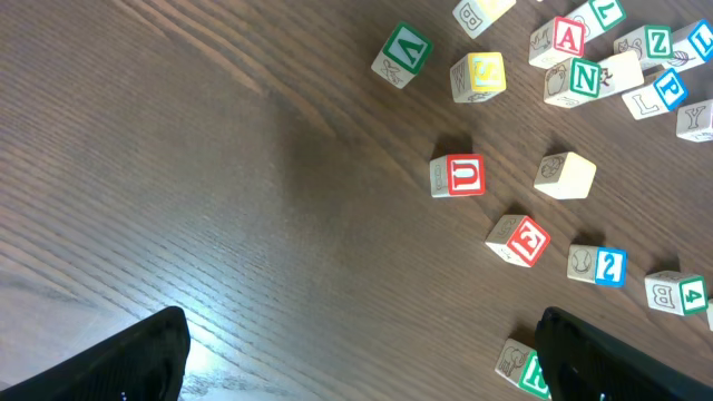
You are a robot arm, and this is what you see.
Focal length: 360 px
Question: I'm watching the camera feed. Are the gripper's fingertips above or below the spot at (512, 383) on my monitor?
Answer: Above

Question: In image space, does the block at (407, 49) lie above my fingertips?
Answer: Yes

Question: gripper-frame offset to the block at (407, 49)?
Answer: Right: 1.4 inches, then up: 2.2 inches, then forward: 8.4 inches

